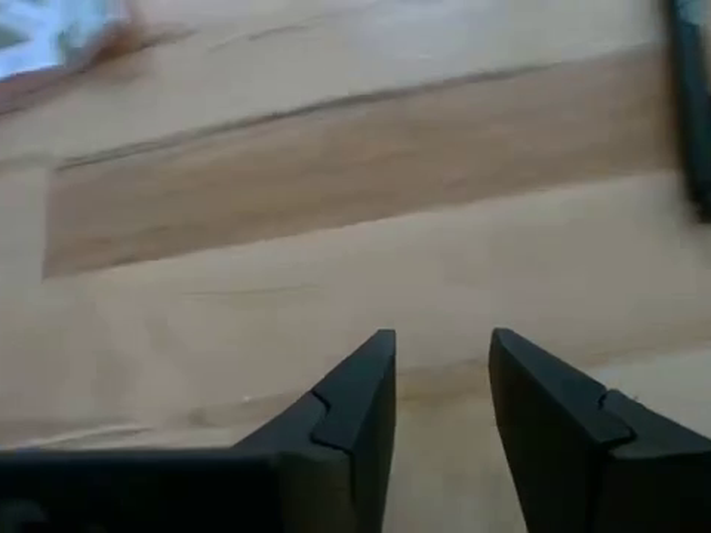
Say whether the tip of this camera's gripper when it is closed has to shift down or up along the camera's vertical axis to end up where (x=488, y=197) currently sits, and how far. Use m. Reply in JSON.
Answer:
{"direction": "up", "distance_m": 0.039}

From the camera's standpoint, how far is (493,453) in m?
0.12

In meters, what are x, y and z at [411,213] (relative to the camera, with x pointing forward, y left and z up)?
(0.139, -0.016, 0.015)

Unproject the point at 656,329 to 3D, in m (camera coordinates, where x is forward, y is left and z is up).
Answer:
(0.120, -0.080, -0.017)

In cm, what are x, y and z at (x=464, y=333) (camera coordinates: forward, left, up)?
(12.6, -2.9, -1.8)

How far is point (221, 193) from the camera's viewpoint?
14.9 cm

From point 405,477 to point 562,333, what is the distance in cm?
5.5

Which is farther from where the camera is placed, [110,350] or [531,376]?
[110,350]

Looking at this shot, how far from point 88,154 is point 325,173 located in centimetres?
7.6

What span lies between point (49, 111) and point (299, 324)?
0.11m

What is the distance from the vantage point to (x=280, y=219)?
144 millimetres

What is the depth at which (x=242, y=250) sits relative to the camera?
14.3 cm

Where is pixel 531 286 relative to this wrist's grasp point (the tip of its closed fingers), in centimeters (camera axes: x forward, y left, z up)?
(2.0, -2.6, 1.3)

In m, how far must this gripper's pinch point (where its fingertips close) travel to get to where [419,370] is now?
0.02

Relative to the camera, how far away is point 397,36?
160mm

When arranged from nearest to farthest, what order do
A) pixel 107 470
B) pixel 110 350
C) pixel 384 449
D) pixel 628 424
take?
pixel 107 470 → pixel 628 424 → pixel 384 449 → pixel 110 350

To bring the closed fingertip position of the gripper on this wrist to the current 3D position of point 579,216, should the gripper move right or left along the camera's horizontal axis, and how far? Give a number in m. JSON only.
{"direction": "right", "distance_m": 0.042}

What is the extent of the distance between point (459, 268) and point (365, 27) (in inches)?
3.56

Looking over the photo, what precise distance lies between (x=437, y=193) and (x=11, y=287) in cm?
12.7

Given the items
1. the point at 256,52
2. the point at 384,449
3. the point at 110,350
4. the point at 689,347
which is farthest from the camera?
the point at 256,52

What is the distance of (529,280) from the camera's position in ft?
0.42

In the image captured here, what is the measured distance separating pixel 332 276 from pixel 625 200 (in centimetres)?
8.7

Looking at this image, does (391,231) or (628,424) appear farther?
(391,231)

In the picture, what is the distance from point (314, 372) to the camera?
129mm

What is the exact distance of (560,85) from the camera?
0.15m

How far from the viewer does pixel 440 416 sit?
12.1cm

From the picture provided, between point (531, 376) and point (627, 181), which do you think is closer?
point (531, 376)
